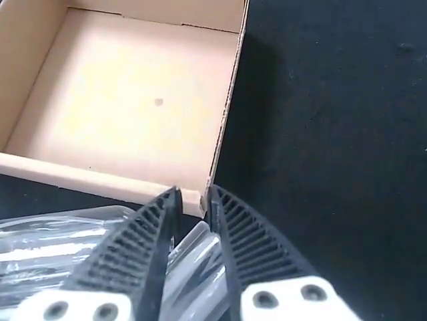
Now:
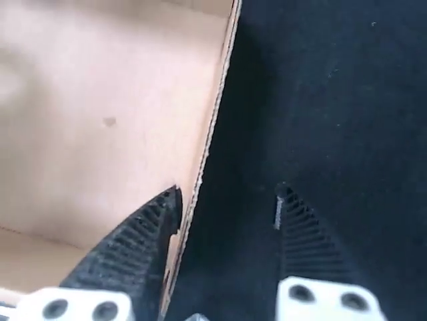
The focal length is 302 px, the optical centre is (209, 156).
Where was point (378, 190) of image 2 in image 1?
[347, 155]
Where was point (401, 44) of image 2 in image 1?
[341, 53]
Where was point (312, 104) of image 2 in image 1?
[283, 100]
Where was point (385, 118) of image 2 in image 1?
[340, 103]
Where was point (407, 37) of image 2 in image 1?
[345, 48]
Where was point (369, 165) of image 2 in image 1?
[336, 137]
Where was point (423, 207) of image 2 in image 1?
[389, 164]
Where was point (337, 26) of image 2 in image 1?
[292, 48]
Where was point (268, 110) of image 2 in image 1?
[250, 107]
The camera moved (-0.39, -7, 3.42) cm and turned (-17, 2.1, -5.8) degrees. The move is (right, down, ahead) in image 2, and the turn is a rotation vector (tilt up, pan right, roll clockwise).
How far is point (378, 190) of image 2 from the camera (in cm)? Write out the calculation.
In image 1: (347, 155)
Lens distortion: small
Without the rotation = (347, 155) rotated by (17, -2.1, 5.8) degrees = (343, 78)
Shift in y = 78 - 190 = -112 px
Pixels from centre = 78 - 156 = -78 px
Depth = (focal length · move down - pixels from centre · move ahead) / shift = (302 · (-7) - (-78) · 3.42) / (-112) = (-2114 - (-266.76)) / (-112) = -1847.24 / (-112) = 16.5 cm
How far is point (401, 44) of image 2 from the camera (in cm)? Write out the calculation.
In image 1: (341, 53)
Lens distortion: small
Without the rotation = (341, 53) rotated by (17, -2.1, 5.8) degrees = (363, -42)
Shift in y = -42 - 44 = -86 px
Pixels from centre = -42 - 156 = -198 px
Depth = (focal length · move down - pixels from centre · move ahead) / shift = (302 · (-7) - (-198) · 3.42) / (-86) = (-2114 - (-677.16)) / (-86) = -1436.84 / (-86) = 16.7 cm
